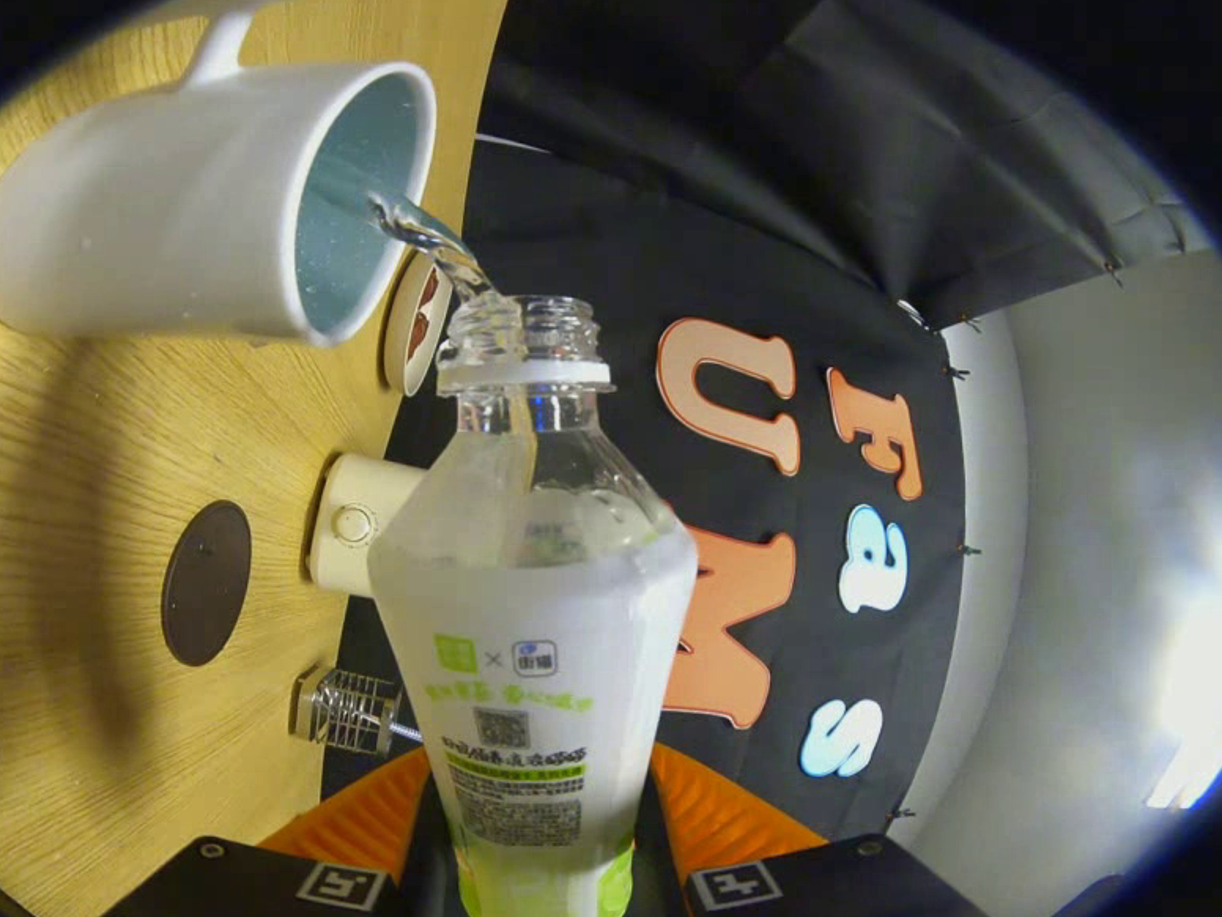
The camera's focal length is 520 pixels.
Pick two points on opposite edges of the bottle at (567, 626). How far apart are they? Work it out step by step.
Real size ~ 5.1 cm
Endpoints: (373, 587), (674, 649)
Size in pixels = sqrt((674 - 373)**2 + (649 - 587)**2) = 307 px
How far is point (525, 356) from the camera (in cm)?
8.0
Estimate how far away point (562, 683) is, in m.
0.077
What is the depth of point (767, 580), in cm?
79.2
